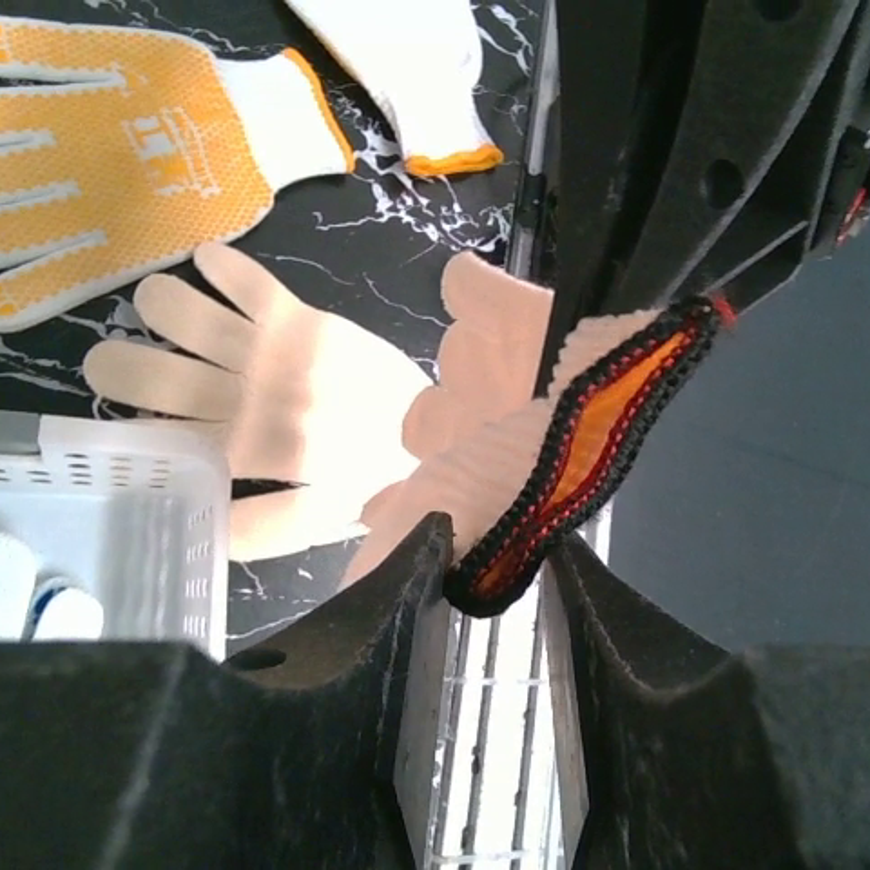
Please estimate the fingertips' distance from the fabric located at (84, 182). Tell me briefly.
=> The gap is 12.4 inches.
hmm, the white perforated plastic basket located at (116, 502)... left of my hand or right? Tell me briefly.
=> Left for the white perforated plastic basket located at (116, 502).
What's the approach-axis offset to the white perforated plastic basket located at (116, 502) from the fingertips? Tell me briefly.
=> Around 4.1 inches to go.
